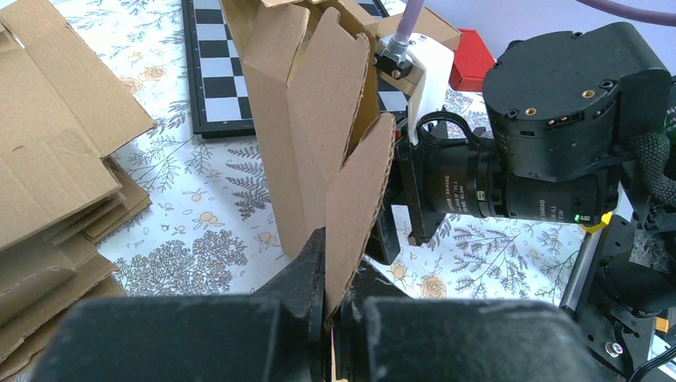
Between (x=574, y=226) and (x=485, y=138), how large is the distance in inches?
10.89

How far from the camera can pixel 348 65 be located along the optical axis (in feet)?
0.408

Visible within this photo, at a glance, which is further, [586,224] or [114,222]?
[114,222]

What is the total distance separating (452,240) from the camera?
0.372 m

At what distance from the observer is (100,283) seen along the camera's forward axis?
249 millimetres

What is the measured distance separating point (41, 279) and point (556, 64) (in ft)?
0.993

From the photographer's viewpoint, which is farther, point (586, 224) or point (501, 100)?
point (586, 224)

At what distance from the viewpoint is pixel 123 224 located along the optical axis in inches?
12.06

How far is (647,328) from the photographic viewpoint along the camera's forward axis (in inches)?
13.71

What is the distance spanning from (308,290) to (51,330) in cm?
23.9

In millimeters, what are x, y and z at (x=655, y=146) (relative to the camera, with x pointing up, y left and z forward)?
(24, -159, 170)

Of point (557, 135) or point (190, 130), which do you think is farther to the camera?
point (190, 130)

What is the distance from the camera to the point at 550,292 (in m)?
0.362

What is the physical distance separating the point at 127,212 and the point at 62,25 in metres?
0.209

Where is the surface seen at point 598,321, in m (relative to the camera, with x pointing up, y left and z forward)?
(-0.129, -0.261, 0.342)

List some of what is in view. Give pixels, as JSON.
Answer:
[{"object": "paper box", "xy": [299, 135]}]

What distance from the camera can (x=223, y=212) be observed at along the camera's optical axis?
0.334 meters

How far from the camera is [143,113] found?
0.279m
